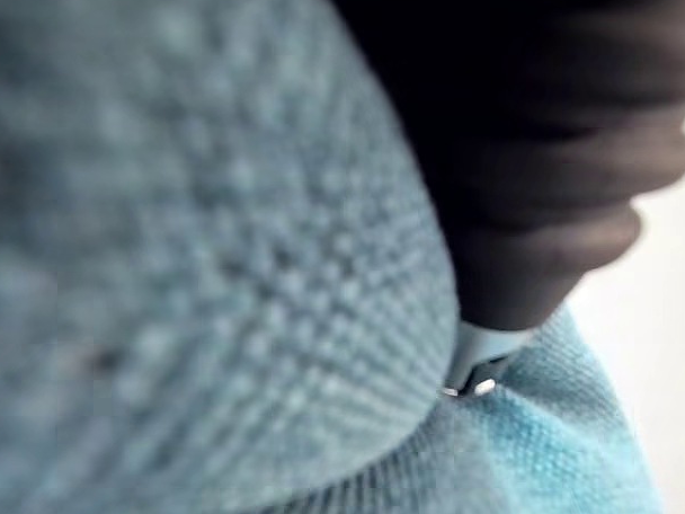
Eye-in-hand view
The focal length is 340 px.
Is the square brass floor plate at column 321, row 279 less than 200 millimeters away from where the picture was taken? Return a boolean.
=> No square brass floor plate in this image
